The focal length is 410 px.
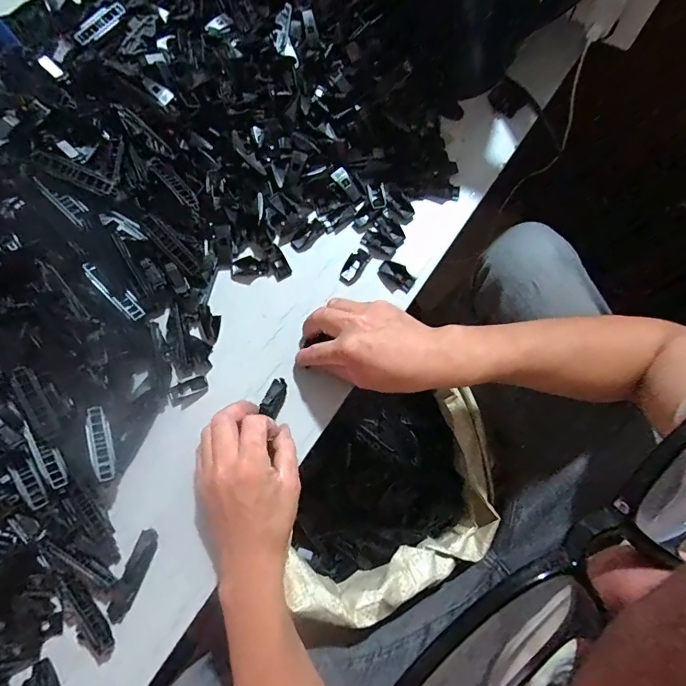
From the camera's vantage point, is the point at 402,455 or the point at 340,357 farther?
the point at 402,455

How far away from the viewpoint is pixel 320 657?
0.459 meters

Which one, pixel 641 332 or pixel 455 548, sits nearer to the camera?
pixel 641 332

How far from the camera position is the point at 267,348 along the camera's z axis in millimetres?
457

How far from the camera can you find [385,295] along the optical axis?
1.529 feet

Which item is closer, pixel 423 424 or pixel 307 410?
pixel 307 410

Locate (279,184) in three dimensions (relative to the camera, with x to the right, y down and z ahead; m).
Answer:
(-0.073, -0.184, 0.479)

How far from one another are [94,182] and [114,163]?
42mm

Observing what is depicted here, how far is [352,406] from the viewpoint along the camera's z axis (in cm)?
55.9

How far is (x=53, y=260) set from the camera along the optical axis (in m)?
0.407

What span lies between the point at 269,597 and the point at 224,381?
212 mm

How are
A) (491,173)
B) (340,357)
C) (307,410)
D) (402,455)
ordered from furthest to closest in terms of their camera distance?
(402,455), (491,173), (307,410), (340,357)

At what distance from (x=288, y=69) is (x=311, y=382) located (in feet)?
1.268

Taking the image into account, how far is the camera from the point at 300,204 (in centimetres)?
48.3

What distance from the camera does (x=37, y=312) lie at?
0.404 meters

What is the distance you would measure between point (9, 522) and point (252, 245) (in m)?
0.364

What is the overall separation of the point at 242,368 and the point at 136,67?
14.73 inches

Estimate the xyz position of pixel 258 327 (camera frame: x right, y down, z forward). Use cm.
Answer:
(-9.5, -1.7, 46.1)

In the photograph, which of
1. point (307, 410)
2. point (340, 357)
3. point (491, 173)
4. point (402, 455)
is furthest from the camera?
point (402, 455)

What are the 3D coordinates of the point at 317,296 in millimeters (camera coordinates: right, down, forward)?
(-29, -53, 468)

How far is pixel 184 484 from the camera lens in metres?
0.445

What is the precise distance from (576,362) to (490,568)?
279 millimetres

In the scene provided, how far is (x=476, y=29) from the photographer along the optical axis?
47.1 centimetres
